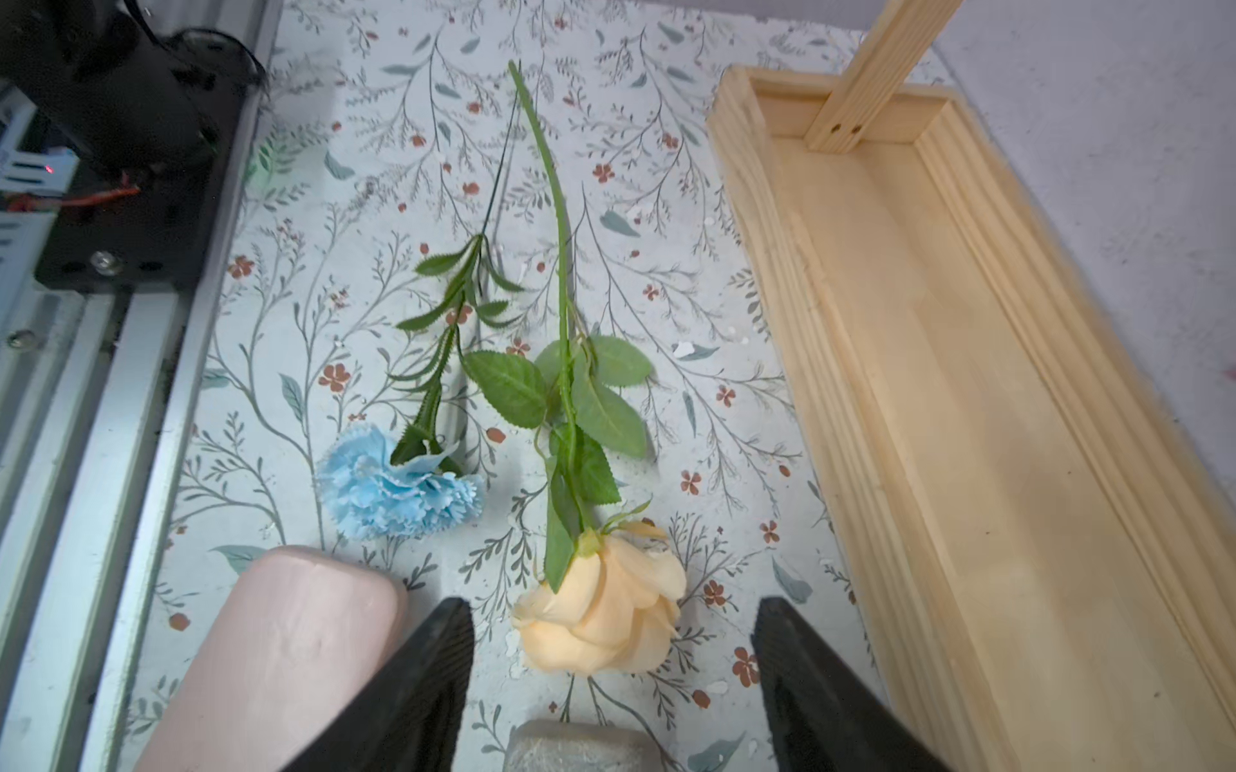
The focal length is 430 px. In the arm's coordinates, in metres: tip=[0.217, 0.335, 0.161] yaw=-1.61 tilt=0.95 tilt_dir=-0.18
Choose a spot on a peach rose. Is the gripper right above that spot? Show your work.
Peach rose: at (603, 623)
Where the gripper would land: (569, 618)
Offset right in the image ≈ 0.014 m
Offset up in the image ≈ -0.001 m
Image right, in the arm's axes = (cos(yaw), sin(yaw)) = (cos(-1.61), sin(-1.61)) = (-0.039, -0.999)
Image up, in the arm's axes = (-sin(yaw), cos(yaw)) = (0.999, -0.039)
Move = offset right × image right + offset up × image up = 0.014 × (-0.039, -0.999) + (-0.001) × (0.999, -0.039) = (-0.002, -0.014) m
Target = tip + move = (0.217, 0.335) + (-0.002, -0.014) = (0.215, 0.321) m
Distance to move = √((-0.002)² + (-0.014)²) = 0.014 m
Lined up (within 0.02 m)? 0.014 < 0.02, so yes
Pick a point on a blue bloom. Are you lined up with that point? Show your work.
Blue bloom: at (393, 490)
Where the gripper would land: (569, 618)
Offset right in the image ≈ -0.077 m
Offset up in the image ≈ 0.044 m
Image right, in the arm's axes = (cos(yaw), sin(yaw)) = (cos(-1.61), sin(-1.61)) = (-0.039, -0.999)
Image up, in the arm's axes = (-sin(yaw), cos(yaw)) = (0.999, -0.039)
Move = offset right × image right + offset up × image up = -0.077 × (-0.039, -0.999) + 0.044 × (0.999, -0.039) = (0.047, 0.075) m
Target = tip + move = (0.217, 0.335) + (0.047, 0.075) = (0.264, 0.410) m
Distance to move = √(0.047² + 0.075²) = 0.089 m
Lined up (within 0.02 m)? 0.089 ≥ 0.02, so no
